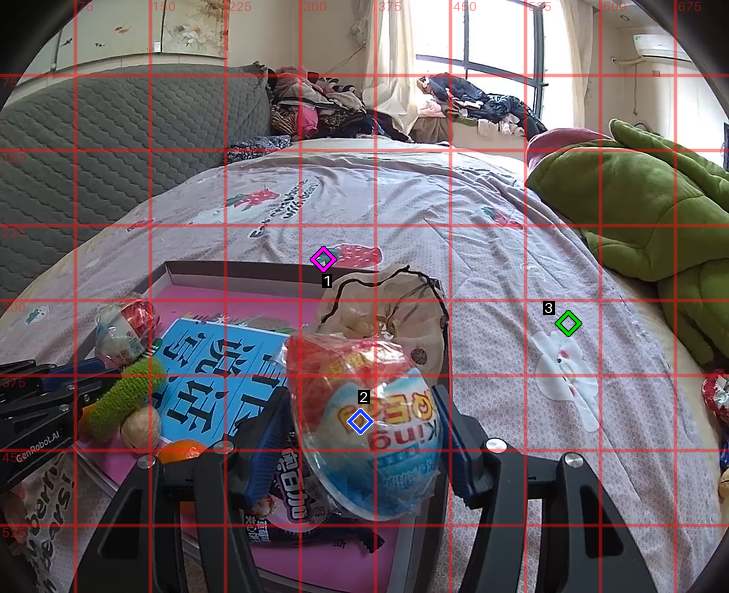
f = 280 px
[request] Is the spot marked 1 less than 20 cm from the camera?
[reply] No.
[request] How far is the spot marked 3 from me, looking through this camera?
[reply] Maybe 22 cm.
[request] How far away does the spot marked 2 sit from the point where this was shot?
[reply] The spot marked 2 sits about 8 cm away.
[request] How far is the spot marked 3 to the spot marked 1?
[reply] Around 27 cm.
